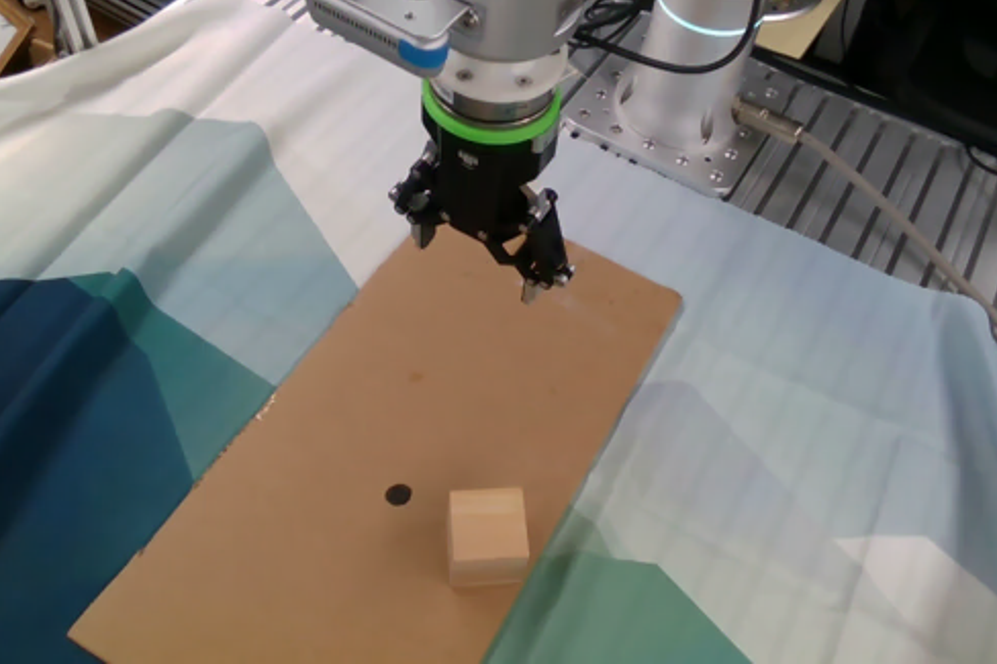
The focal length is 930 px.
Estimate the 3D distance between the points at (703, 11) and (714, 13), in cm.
1.1
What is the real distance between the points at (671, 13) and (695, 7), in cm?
3.6
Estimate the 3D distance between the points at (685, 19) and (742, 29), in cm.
6.4
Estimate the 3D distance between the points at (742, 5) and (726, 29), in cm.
3.3
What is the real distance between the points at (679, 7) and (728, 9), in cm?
5.5
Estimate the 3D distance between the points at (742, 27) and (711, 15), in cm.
4.2
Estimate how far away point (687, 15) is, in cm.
101.4
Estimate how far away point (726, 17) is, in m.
1.002
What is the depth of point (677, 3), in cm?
101.5
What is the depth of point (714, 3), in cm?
98.9
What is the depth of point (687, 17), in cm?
101.6
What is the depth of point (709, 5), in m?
0.992
